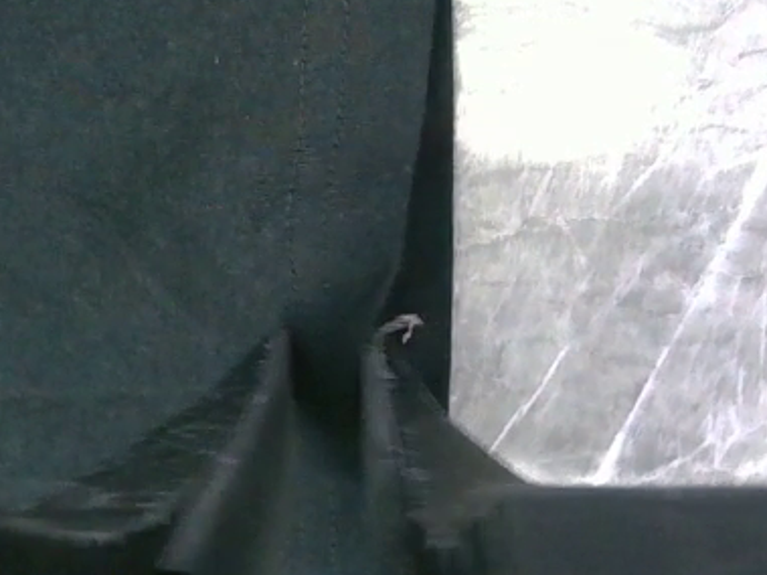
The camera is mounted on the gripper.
Measured sideways from the fingers, the position of the black cloth at (61, 53) is 1.9 inches left.
